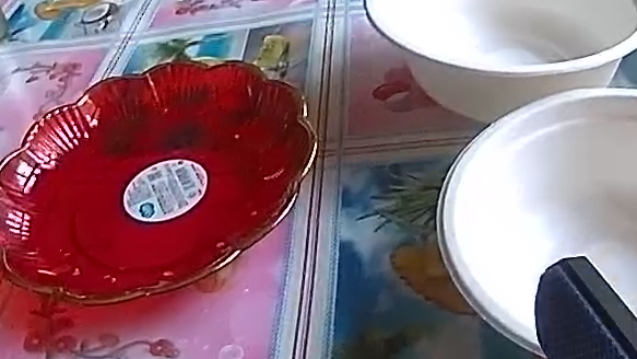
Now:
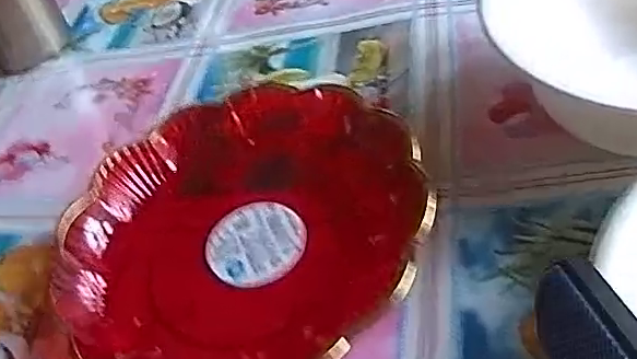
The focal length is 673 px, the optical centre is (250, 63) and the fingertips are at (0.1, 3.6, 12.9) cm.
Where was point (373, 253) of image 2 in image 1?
[265, 196]
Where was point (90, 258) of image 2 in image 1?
[19, 196]
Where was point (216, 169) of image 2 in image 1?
[134, 132]
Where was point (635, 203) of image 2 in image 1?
[481, 147]
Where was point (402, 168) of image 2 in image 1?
[294, 126]
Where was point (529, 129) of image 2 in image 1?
[407, 105]
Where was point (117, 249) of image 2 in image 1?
[44, 193]
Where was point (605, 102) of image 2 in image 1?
[461, 65]
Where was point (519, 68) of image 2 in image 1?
[395, 46]
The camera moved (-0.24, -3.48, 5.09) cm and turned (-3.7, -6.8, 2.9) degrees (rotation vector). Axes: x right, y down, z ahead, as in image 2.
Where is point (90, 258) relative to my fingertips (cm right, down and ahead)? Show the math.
Same point in image 1: (19, 196)
Lens distortion: large, but it mostly cancels out here
Without the rotation = (19, 196) rotated by (3.7, 6.8, -2.9) degrees = (113, 157)
Shift in y = 157 − 258 = -101 px
Pixels from centre = 157 − 63 = 94 px
Depth = (focal length × move down − pixels from centre × move ahead) / shift = (673 × (-3.48) − 94 × 5.09) / (-101) = (-2342.04 − 478.46) / (-101) = -2820.5 / (-101) = 27.9 cm
Right of the camera ≈ -7.0 cm
Down from the camera ≈ 8.5 cm
From the fingertips = (right, down, depth) − fingertips = (-7.0, 8.5, 27.9) − (0.1, 3.6, 12.9) = (-7.1, 4.9, 15.0) cm
Would the fingertips close on that exact spot? no
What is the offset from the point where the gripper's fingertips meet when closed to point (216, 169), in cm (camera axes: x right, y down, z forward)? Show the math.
Same point in image 1: (134, 132)
Lens distortion: small
Without the rotation = (134, 132) rotated by (3.7, 6.8, -2.9) degrees = (218, 91)
Shift in y = 91 − 169 = -78 px
Pixels from centre = 91 − 63 = 28 px
Depth = (focal length × move down − pixels from centre × move ahead) / shift = (673 × (-3.48) − 28 × 5.09) / (-78) = (-2342.04 − 142.52) / (-78) = -2484.56 / (-78) = 31.9 cm
Right of the camera = (x − centre x) × depth / focal length = (216 − 250) × 31.9 / 673 = -1.6 cm
Down from the camera = (y − centre y) × depth / focal length = (169 − 63) × 31.9 / 673 = 5.0 cm
From the fingertips = (right, down, depth) − fingertips = (-1.6, 5.0, 31.9) − (0.1, 3.6, 12.9) = (-1.7, 1.4, 19.0) cm
Would the fingertips close on that exact spot? no
